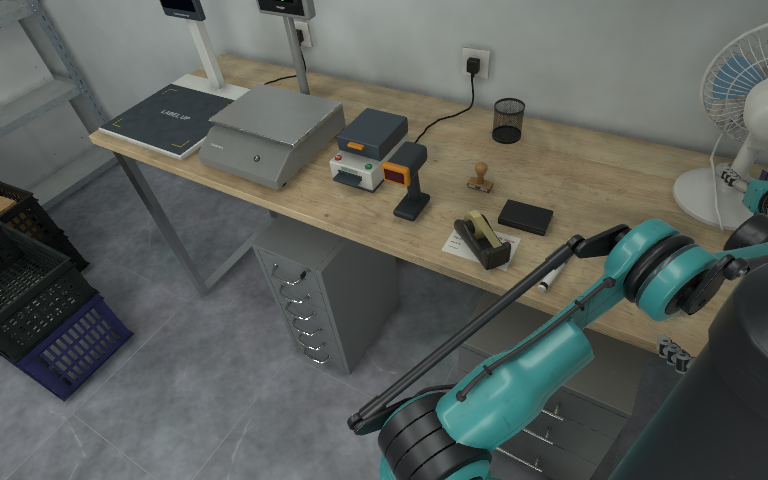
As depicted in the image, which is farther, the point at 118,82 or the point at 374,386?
the point at 118,82

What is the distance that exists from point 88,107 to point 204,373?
6.557 feet

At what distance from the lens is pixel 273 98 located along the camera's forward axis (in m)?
1.426

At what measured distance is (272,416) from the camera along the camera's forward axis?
1.769 metres

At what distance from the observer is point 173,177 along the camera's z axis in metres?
2.884

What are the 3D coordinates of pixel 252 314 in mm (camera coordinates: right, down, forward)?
(-581, 329, 2107)

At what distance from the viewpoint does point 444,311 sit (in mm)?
2023

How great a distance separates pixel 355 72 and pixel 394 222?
742 mm

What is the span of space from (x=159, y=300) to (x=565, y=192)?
6.101 ft

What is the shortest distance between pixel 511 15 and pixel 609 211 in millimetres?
575

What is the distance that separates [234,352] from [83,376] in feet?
1.976

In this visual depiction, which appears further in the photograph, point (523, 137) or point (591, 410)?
point (523, 137)

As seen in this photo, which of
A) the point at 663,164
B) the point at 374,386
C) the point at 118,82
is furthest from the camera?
the point at 118,82

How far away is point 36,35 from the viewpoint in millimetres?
2655

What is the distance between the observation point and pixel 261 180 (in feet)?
4.196

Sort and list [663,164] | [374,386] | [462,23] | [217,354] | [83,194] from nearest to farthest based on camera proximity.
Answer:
[663,164]
[462,23]
[374,386]
[217,354]
[83,194]

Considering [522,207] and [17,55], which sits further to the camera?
[17,55]

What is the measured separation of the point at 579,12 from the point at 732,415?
1.228 m

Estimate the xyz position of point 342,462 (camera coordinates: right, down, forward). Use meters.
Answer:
(-0.142, 0.761, 1.630)

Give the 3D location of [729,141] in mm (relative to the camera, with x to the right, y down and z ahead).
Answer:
(858, -245, 1183)

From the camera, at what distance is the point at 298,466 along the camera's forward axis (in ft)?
5.363

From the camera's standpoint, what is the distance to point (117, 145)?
4.996 ft

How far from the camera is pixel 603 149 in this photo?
1.279 m
